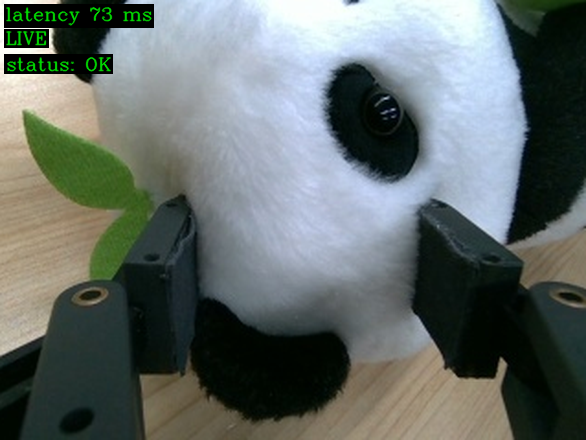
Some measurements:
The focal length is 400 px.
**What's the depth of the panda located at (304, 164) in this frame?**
8.8 cm

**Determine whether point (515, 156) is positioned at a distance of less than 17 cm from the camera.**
yes

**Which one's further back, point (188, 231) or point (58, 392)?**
point (188, 231)

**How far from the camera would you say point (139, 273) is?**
6.6 cm

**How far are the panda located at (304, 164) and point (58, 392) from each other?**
6.2 cm

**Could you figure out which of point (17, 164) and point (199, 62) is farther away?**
point (17, 164)

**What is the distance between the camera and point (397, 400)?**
15.2 cm

